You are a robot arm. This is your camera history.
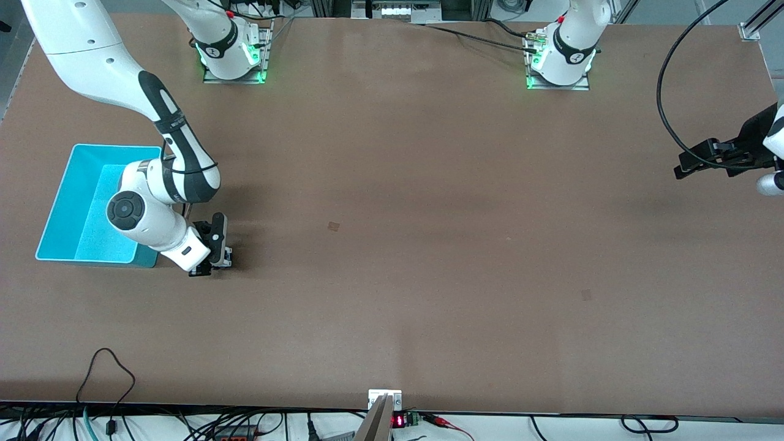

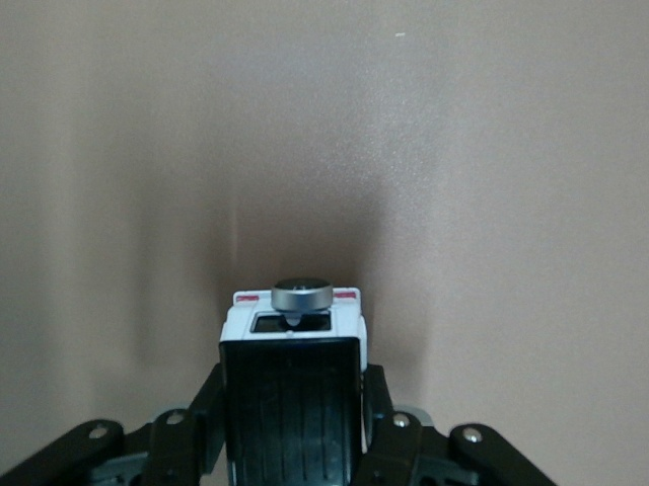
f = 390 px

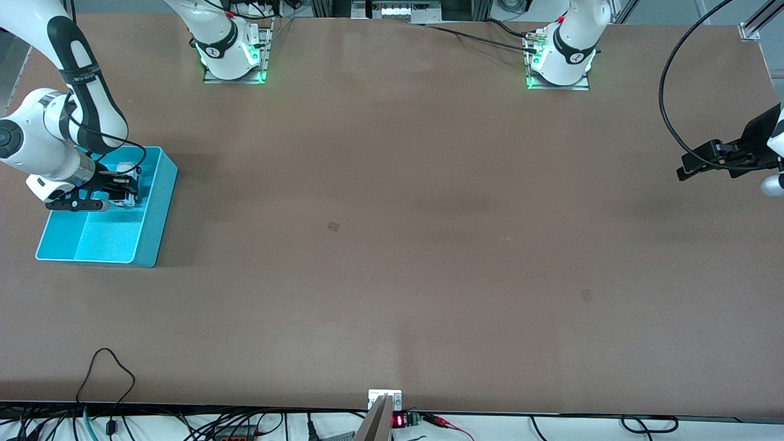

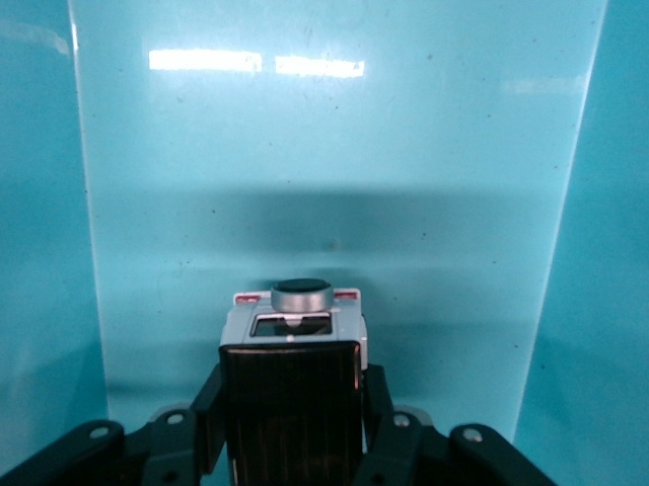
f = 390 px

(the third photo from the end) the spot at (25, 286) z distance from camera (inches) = 6.4
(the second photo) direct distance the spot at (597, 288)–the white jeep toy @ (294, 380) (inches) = 5.3
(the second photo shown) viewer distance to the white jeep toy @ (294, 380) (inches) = 5.0
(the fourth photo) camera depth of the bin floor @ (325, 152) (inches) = 6.7
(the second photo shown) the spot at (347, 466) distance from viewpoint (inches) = 5.2
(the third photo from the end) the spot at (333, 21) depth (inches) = 6.0
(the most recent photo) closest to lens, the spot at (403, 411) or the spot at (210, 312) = spot at (403, 411)
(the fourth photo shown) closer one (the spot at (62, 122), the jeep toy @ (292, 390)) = jeep toy @ (292, 390)
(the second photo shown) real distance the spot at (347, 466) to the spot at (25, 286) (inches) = 5.8
